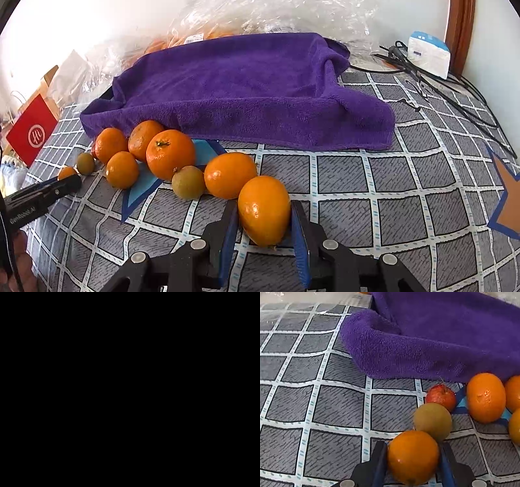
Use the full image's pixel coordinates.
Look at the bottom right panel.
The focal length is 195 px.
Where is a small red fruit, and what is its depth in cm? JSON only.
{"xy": [440, 397], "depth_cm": 14.4}
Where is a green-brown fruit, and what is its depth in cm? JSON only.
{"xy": [432, 421], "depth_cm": 12.6}
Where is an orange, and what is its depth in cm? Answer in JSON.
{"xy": [413, 456], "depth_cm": 9.9}
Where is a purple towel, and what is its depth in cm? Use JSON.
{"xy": [456, 336], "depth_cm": 23.0}
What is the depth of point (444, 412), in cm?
13.1
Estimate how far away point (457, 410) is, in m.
0.159
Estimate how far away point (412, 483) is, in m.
0.101
